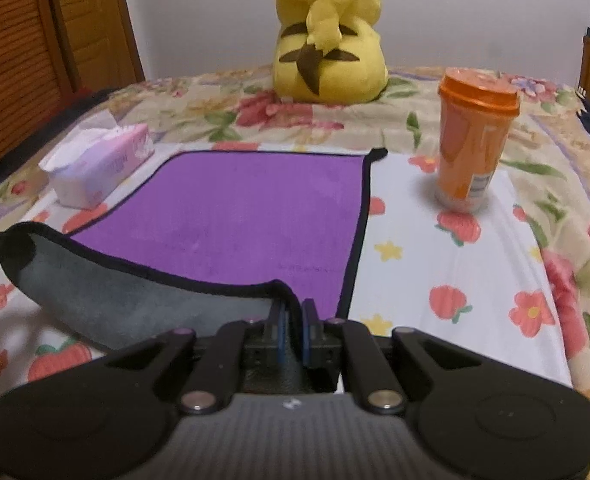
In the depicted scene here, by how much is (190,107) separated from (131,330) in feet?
2.235

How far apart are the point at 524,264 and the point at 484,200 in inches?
4.01

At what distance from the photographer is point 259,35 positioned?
4.728ft

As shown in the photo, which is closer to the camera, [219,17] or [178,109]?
[178,109]

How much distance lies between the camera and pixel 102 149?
0.385 metres

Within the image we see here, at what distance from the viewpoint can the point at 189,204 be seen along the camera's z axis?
1.157ft

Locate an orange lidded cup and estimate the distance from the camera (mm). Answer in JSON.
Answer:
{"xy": [472, 139], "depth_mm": 247}

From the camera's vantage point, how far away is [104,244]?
313mm

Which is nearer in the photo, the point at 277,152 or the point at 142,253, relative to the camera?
the point at 142,253

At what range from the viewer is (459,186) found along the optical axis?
0.289 meters

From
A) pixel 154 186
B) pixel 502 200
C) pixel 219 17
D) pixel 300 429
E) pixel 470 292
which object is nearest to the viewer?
pixel 300 429

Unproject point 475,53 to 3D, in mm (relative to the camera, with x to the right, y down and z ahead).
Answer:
(910, -930, 1206)

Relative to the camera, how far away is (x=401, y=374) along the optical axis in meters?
0.077

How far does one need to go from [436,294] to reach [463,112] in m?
0.160

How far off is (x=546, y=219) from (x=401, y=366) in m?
0.362

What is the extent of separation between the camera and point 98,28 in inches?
48.88

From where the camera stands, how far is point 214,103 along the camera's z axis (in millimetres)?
719

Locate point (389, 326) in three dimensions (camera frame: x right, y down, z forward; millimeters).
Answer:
(70, 64, 222)
